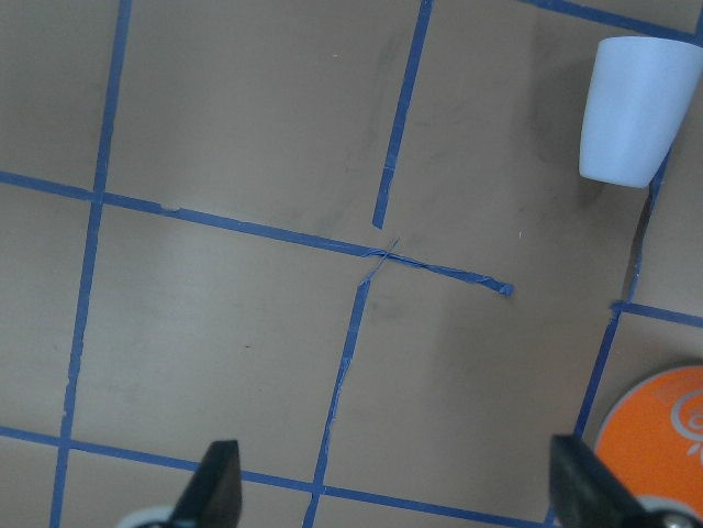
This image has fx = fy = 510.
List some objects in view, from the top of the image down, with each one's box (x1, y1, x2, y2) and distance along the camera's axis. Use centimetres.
- light blue cup: [580, 36, 703, 187]; 37.8 cm
- orange plate: [596, 366, 703, 517]; 46.5 cm

